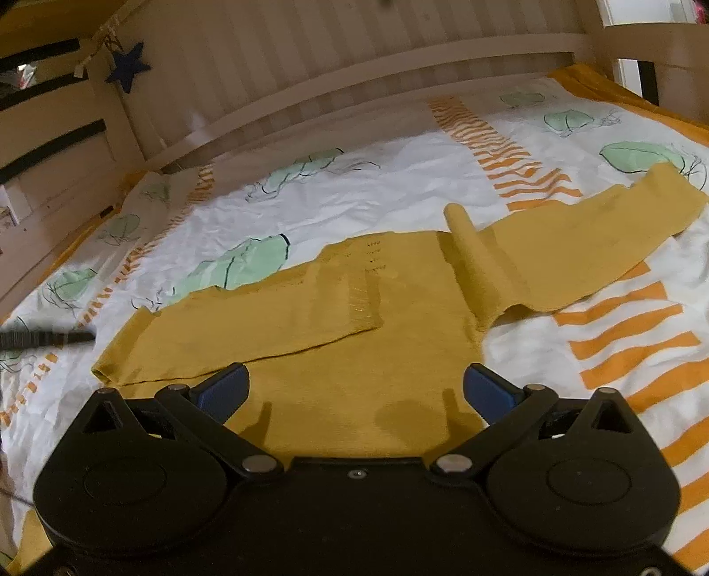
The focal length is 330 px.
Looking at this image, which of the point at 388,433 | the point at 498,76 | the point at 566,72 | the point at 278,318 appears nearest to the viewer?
the point at 388,433

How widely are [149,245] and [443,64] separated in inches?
39.08

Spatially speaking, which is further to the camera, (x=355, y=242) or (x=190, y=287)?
(x=190, y=287)

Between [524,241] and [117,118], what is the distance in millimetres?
1533

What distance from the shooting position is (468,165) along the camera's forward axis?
16.28 inches

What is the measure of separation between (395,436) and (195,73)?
1.341 meters

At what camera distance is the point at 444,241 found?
0.950ft

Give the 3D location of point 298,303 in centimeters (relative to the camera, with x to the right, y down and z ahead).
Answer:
(-5.0, 1.2, 27.6)

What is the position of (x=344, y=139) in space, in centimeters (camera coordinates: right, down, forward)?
(-3.6, -40.6, 83.7)

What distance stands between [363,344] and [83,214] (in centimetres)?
124.1

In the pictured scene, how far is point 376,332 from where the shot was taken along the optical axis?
21.5 cm

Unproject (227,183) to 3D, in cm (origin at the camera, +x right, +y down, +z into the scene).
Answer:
(-40.5, -32.8, 93.7)

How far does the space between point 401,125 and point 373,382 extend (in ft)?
2.499

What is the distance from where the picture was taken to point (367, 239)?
1.077 ft

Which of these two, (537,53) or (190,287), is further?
(537,53)

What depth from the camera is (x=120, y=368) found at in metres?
0.294

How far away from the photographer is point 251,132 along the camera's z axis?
3.464 ft

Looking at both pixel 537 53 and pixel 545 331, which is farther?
pixel 537 53

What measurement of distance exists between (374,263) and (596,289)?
0.183m

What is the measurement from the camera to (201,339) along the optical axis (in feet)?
0.950

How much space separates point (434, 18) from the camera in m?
0.746

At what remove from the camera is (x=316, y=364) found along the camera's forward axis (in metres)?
0.210

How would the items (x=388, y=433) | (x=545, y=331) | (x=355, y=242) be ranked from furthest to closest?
(x=355, y=242)
(x=545, y=331)
(x=388, y=433)
